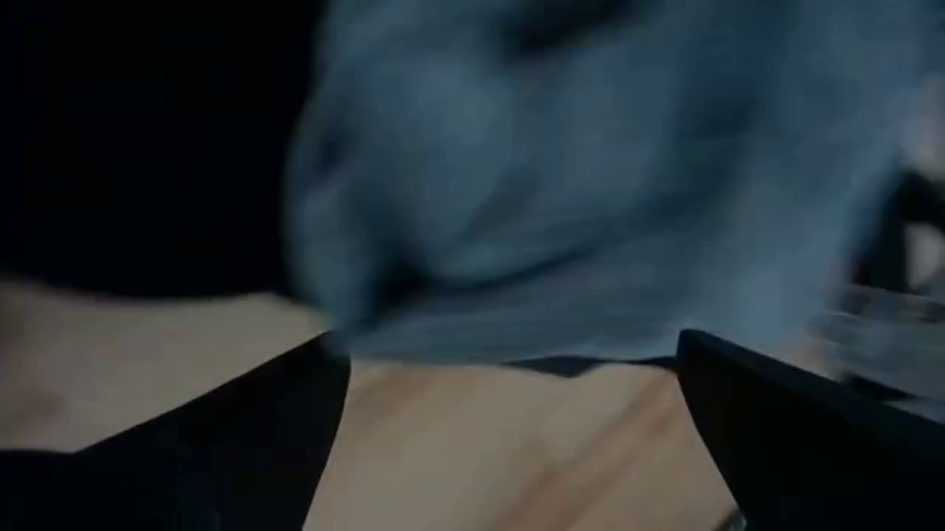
gap between jaw tips and the grey cloth at (x=592, y=174)? No need to be exact. Reply in plain English.

Approximately 0.13 metres.

